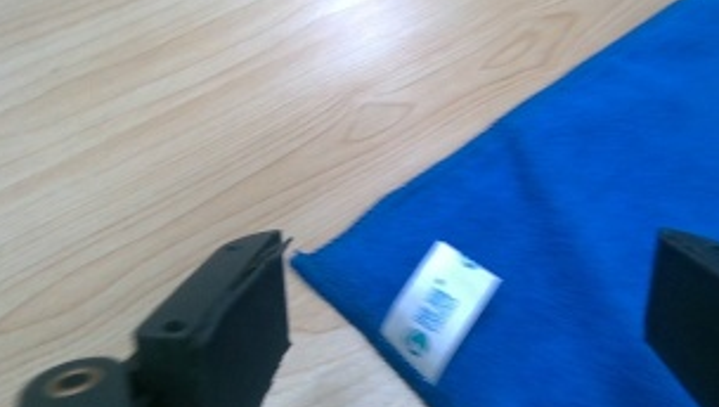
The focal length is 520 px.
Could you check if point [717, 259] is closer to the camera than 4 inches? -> Yes.
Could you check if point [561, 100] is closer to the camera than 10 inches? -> Yes.
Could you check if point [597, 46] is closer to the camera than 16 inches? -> Yes.
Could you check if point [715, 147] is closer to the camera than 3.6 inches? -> No.
